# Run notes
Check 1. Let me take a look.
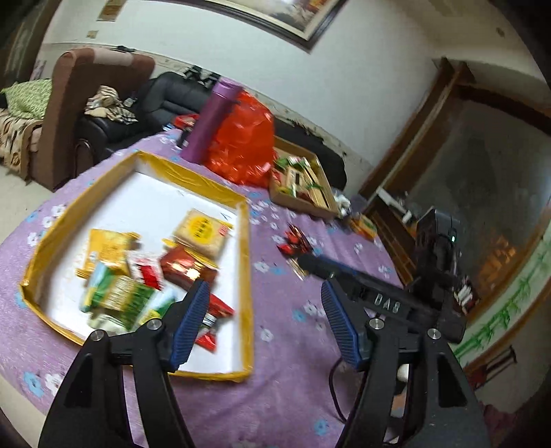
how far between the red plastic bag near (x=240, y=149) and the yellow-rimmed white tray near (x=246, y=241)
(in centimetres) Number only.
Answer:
29.1
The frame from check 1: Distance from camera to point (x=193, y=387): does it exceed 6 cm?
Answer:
yes
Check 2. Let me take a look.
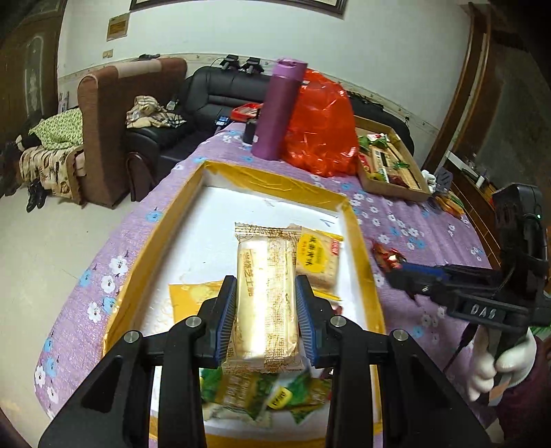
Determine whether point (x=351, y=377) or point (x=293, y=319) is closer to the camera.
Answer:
point (x=351, y=377)
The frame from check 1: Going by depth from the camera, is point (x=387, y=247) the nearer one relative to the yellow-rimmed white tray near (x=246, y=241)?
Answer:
no
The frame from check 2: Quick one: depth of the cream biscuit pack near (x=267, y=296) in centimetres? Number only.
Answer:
11.2
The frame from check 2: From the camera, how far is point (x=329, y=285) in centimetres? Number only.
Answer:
22.0
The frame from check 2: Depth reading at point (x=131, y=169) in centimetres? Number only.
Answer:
113.1
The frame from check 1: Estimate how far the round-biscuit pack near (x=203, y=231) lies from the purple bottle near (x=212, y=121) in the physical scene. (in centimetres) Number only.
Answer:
28.9
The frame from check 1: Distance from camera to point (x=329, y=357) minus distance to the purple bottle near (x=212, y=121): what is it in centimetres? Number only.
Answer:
-18.2
